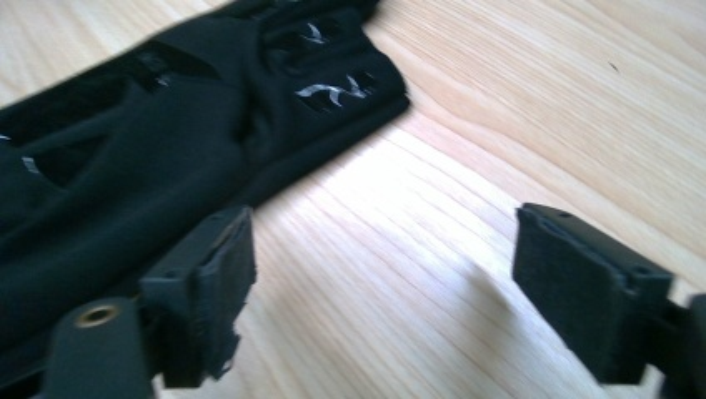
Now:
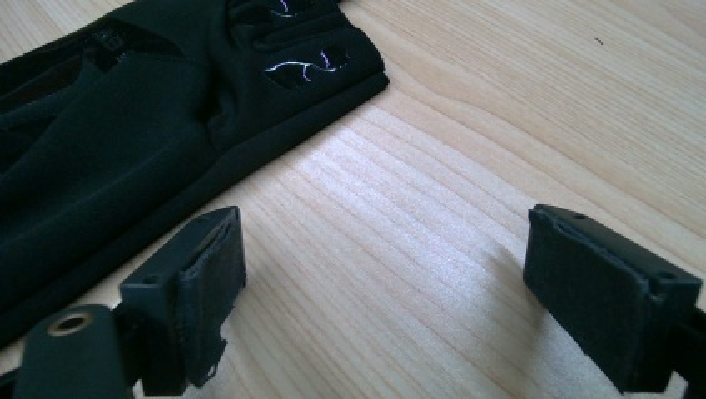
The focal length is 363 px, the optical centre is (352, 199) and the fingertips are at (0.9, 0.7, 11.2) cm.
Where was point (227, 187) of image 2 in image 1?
[260, 202]
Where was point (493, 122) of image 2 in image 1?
[511, 145]
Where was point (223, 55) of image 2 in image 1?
[259, 79]
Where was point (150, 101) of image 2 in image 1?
[192, 121]
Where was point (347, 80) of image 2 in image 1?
[371, 102]
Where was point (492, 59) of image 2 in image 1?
[510, 83]
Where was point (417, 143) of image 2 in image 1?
[438, 165]
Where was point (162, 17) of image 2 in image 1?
[202, 41]
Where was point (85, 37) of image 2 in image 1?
[131, 59]
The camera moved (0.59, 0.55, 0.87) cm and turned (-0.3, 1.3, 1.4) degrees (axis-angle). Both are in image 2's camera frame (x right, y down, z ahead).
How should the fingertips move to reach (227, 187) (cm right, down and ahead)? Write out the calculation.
Same point in image 1: (260, 202)
Lens distortion: small
Corrected for the turn = (260, 202) rotated by (0.3, -1.3, -1.4) degrees = (251, 202)
Disparity in x = 251 − 227 = 24 px
Pixels from centre = 251 − 352 = -101 px
Depth = (focal length × move right − pixels from centre × move ahead) ÷ disparity = (363 × 0.59 − (-101) × 0.87) ÷ 24 = (214.17 − (-87.87)) ÷ 24 = 302.04 ÷ 24 = 12.6 cm
Right of the camera = (x − centre x) × depth ÷ focal length = (227 − 352) × 12.6 ÷ 363 = -4.3 cm
Down from the camera = (y − centre y) × depth ÷ focal length = (187 − 199) × 12.6 ÷ 363 = -0.4 cm
Offset = (right, down, depth) − fingertips = (-4.3, -0.4, 12.6) − (0.9, 0.7, 11.2) = (-5.2, -1.1, 1.4) cm
Between the fingers? no
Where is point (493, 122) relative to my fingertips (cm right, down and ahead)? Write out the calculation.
Same point in image 1: (511, 145)
Lens distortion: small
Corrected for the turn = (511, 145) rotated by (0.3, -1.3, -1.4) degrees = (500, 140)
Disparity in y = 140 − 122 = 18 px
Pixels from centre = 140 − 199 = -59 px
Depth = (focal length × move down − pixels from centre × move ahead) ÷ disparity = (363 × 0.55 − (-59) × 0.87) ÷ 18 = (199.65 − (-51.33)) ÷ 18 = 250.98 ÷ 18 = 13.9 cm
Right of the camera = (x − centre x) × depth ÷ focal length = (493 − 352) × 13.9 ÷ 363 = 5.4 cm
Down from the camera = (y − centre y) × depth ÷ focal length = (122 − 199) × 13.9 ÷ 363 = -2.9 cm
Offset = (right, down, depth) − fingertips = (5.4, -2.9, 13.9) − (0.9, 0.7, 11.2) = (4.5, -3.6, 2.7) cm
Between the fingers? no
